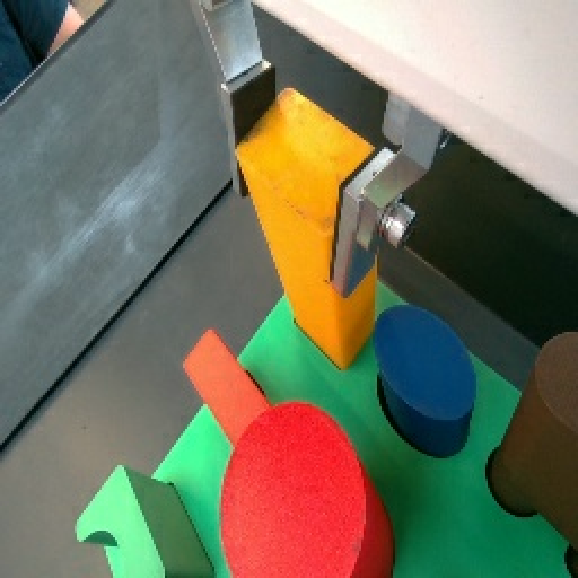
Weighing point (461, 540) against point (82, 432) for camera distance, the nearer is point (461, 540).
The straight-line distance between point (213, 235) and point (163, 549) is 27.0 cm.
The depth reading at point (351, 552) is 11.2 cm.
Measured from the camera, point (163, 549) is 17.6 cm away.
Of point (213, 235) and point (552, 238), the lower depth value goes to point (552, 238).
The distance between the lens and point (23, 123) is 38.7 cm.
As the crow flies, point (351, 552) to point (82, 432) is 33.4 cm.
